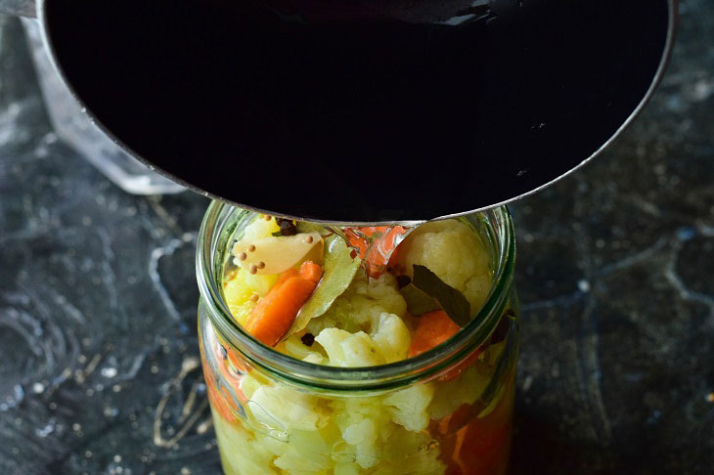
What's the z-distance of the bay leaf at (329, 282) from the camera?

around 38.8 centimetres

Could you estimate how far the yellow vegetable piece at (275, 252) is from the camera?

around 39.7 centimetres

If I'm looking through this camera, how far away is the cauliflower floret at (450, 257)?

around 39.1 centimetres

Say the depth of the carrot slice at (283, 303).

around 38.8 centimetres

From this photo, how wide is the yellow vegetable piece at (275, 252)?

around 1.0 centimetres

